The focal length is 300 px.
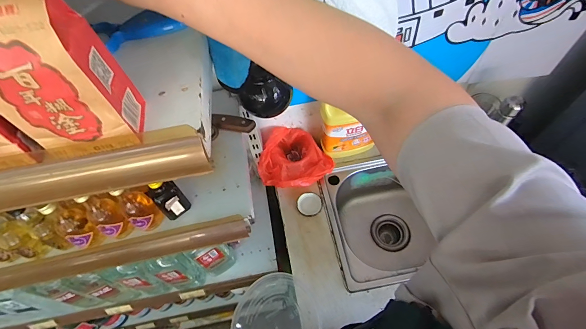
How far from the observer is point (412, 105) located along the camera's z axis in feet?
0.729

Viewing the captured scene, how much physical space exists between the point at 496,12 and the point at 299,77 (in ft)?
1.850

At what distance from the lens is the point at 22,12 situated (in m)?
0.155

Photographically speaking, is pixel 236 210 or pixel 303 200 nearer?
pixel 236 210

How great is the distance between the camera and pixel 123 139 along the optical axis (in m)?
0.230

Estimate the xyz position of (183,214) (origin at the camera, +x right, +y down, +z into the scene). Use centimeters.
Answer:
(-16.5, 7.5, 44.7)

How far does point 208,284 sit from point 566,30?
1.006m

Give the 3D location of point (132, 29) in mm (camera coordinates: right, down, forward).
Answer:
(-174, -146, 320)

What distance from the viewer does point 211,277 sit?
2.434ft

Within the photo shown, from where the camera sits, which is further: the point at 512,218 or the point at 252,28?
the point at 252,28

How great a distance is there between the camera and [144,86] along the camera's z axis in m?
0.280

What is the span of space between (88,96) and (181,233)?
284 mm

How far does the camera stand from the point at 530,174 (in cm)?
17.8

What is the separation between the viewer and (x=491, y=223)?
0.592ft

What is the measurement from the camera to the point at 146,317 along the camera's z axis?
3.362ft

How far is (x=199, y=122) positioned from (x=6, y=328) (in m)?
0.910

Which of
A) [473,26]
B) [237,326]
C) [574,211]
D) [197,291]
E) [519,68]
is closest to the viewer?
[574,211]

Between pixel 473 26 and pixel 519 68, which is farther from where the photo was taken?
pixel 519 68

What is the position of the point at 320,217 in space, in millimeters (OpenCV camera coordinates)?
(69, 133, 745)

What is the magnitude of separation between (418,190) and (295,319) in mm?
399

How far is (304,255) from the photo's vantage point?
703 millimetres

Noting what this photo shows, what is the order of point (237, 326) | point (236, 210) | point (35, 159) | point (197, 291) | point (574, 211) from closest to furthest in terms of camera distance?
point (574, 211)
point (35, 159)
point (236, 210)
point (237, 326)
point (197, 291)

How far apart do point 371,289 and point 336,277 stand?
77 mm
